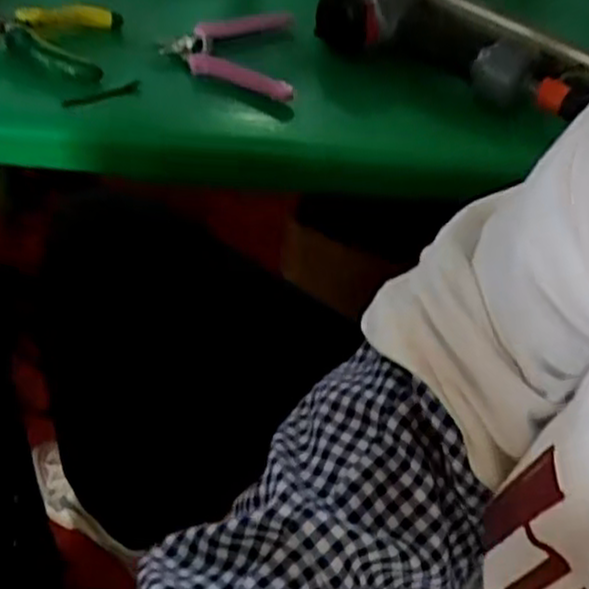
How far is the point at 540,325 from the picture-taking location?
273 millimetres

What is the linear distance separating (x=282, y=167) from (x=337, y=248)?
226mm

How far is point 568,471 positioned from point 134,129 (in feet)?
1.521

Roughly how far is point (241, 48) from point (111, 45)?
0.372ft

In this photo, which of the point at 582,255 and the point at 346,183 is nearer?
the point at 582,255

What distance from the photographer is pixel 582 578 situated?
24.9 centimetres

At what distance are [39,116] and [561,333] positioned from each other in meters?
0.475

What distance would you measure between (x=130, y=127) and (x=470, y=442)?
1.362ft

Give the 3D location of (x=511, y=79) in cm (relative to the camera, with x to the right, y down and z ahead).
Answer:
(18.0, -17.8, 65.9)

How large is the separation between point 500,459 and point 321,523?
0.231ft

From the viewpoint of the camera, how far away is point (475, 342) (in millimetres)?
291

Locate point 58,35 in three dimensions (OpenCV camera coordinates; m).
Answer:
(-0.194, -0.213, 0.653)

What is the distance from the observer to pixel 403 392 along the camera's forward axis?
31.8cm

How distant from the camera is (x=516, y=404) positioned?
28.1cm

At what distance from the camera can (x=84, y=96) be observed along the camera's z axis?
64.5 centimetres

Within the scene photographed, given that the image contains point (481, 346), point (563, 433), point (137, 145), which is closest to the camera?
point (563, 433)

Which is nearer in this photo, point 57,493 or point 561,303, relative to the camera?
point 561,303

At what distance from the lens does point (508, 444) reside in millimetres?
287

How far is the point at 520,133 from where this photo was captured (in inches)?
25.05

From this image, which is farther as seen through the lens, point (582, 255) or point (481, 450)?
point (481, 450)

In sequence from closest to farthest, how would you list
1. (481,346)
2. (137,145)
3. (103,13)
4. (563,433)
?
(563,433) < (481,346) < (137,145) < (103,13)

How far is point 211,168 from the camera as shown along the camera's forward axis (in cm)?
61.8

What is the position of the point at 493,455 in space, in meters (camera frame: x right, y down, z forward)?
(0.074, 0.060, 0.292)
